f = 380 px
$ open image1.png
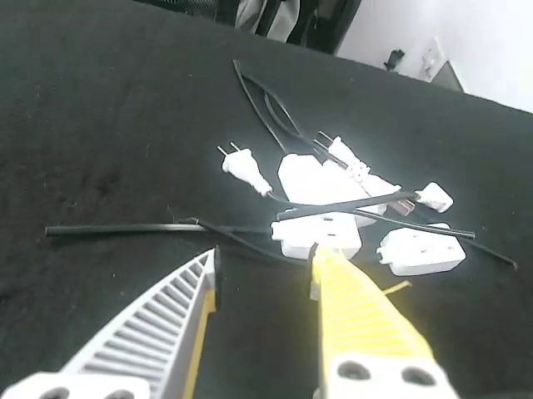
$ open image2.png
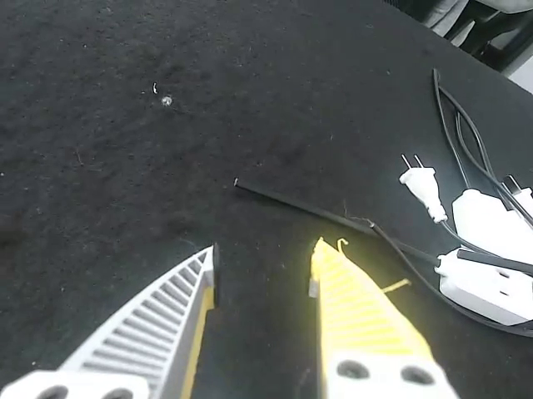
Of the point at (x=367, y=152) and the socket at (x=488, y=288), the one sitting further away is the point at (x=367, y=152).
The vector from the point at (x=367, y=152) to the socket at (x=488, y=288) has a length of 4 in.
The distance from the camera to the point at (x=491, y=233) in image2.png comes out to 9 in.
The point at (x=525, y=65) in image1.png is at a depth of 42 in.
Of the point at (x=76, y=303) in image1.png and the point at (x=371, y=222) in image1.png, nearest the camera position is the point at (x=76, y=303) in image1.png.
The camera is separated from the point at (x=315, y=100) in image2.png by 11 in.
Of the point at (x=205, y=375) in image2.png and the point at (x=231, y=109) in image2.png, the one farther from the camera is the point at (x=231, y=109) in image2.png.
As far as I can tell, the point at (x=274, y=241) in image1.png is 10 in from the camera.
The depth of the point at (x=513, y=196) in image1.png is 14 in.
